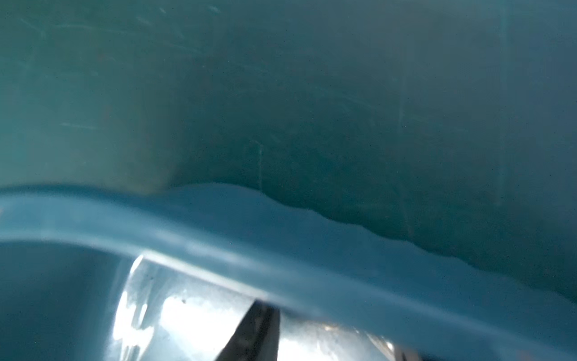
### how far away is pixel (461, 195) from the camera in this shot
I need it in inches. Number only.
3.9

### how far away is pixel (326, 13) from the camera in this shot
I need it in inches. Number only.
3.8

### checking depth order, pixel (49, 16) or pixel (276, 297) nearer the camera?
pixel (276, 297)

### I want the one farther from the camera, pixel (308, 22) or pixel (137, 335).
pixel (137, 335)

